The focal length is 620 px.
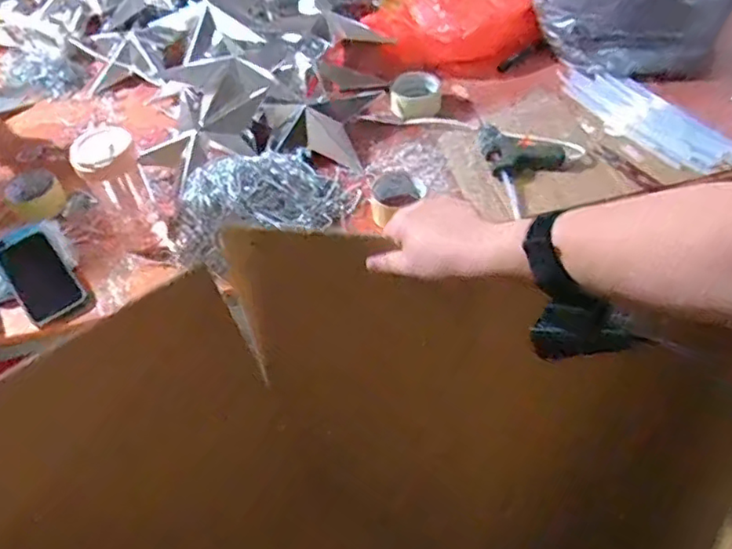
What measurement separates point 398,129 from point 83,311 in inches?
22.40

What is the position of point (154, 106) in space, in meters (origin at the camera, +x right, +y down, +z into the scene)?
(-0.400, -0.318, 1.173)

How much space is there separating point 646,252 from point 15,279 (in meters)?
0.826

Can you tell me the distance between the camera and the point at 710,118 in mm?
1069

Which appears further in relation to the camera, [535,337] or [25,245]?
[25,245]

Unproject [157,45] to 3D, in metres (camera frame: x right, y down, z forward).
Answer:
(-0.407, -0.446, 1.209)

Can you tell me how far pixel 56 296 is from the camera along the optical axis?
874 mm

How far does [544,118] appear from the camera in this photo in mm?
1022

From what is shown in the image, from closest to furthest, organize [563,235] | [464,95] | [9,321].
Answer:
[563,235], [9,321], [464,95]

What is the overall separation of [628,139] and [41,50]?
1.176 m

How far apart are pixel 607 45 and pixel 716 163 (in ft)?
0.948

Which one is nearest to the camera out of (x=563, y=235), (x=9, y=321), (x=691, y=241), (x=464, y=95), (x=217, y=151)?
(x=691, y=241)

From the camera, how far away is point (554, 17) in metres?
1.091

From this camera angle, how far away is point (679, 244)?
1.274ft

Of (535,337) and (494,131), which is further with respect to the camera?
(494,131)

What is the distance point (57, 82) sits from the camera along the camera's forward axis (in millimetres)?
1222

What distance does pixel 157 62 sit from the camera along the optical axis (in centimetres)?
120.1

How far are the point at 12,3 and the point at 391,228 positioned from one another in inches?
50.34

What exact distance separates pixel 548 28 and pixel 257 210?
2.050 feet

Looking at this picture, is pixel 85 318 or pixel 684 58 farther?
pixel 684 58

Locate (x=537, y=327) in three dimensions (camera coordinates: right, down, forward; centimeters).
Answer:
(12.8, 3.9, 46.6)

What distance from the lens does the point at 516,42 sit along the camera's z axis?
1156 millimetres

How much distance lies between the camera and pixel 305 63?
1.077 metres
